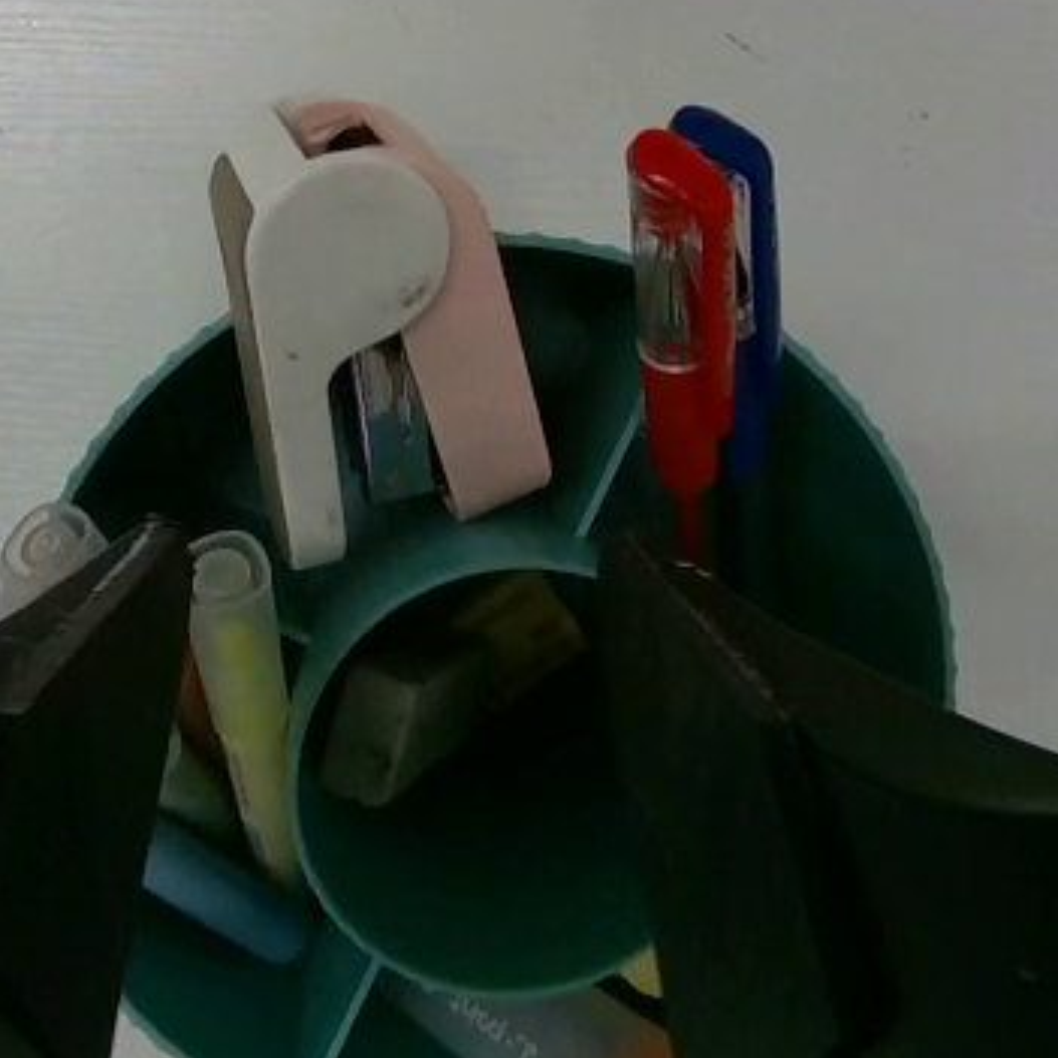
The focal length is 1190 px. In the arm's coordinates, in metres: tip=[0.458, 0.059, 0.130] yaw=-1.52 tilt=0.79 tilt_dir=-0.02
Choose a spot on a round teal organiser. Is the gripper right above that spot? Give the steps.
Round teal organiser: at (495, 881)
Going straight down, the gripper lands at: (380, 526)
Gap right in the picture ≈ 0.017 m
Gap up in the picture ≈ -0.056 m
Picture right, in the arm's axes = (cos(yaw), sin(yaw)) = (cos(-1.52), sin(-1.52)) = (0.051, -0.999)
Picture up, in the arm's axes = (-sin(yaw), cos(yaw)) = (0.999, 0.051)
Move = gap right × picture right + gap up × picture up = 0.017 × (0.051, -0.999) + (-0.056) × (0.999, 0.051) = (-0.055, -0.020) m
Target = tip + move = (0.458, 0.059) + (-0.055, -0.020) = (0.403, 0.039) m
Distance to move = √((-0.055)² + (-0.020)²) = 0.059 m
Lined up (within 0.02 m)? 0.059 ≥ 0.02, so no
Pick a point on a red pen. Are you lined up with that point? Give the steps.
Red pen: at (682, 197)
Going straight down, the gripper lands at: (380, 526)
Gap right in the picture ≈ 0.035 m
Gap up in the picture ≈ 0.043 m
Picture right, in the arm's axes = (cos(yaw), sin(yaw)) = (cos(-1.52), sin(-1.52)) = (0.051, -0.999)
Picture up, in the arm's axes = (-sin(yaw), cos(yaw)) = (0.999, 0.051)
Move = gap right × picture right + gap up × picture up = 0.035 × (0.051, -0.999) + 0.043 × (0.999, 0.051) = (0.045, -0.033) m
Target = tip + move = (0.458, 0.059) + (0.045, -0.033) = (0.503, 0.026) m
Distance to move = √(0.045² + (-0.033)²) = 0.056 m
Lined up (within 0.02 m)? 0.056 ≥ 0.02, so no
